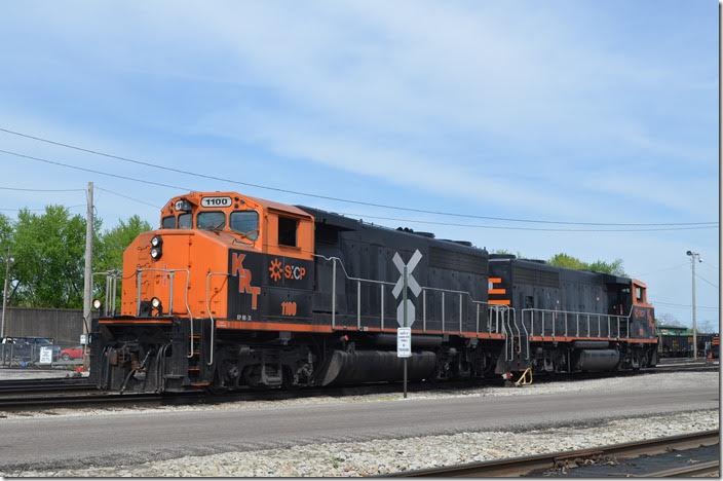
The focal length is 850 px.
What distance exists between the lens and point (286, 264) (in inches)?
717

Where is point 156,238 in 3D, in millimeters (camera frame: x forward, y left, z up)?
(17500, 4198, 32)

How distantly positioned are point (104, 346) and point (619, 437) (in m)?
9.95

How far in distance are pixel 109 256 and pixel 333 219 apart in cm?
6150

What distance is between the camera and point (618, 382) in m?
26.8

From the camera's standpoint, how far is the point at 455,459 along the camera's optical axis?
33.4 ft

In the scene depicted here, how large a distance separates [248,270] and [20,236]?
68.5 m

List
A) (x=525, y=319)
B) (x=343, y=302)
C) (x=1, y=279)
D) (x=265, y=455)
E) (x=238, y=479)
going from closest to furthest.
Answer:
(x=238, y=479) < (x=265, y=455) < (x=343, y=302) < (x=525, y=319) < (x=1, y=279)

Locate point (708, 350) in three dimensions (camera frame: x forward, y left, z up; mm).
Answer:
(66125, -26833, -8547)

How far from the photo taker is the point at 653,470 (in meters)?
9.71

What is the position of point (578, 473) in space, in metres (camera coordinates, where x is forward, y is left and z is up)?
(9.46, -2.41, -2.58)

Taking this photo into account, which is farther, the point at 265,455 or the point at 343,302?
the point at 343,302

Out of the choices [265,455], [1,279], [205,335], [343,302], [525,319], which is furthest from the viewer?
[1,279]

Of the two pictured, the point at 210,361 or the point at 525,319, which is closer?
the point at 210,361

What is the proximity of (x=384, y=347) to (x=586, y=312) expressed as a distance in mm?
13389

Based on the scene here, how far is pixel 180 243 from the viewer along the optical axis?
17297 millimetres

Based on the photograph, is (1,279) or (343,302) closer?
(343,302)

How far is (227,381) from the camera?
1750 cm

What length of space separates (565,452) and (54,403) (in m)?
9.04

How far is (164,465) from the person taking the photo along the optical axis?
9188 millimetres

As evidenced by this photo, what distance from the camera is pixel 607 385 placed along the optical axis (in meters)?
25.1

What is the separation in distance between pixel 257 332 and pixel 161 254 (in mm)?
2541

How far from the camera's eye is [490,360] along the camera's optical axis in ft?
86.9
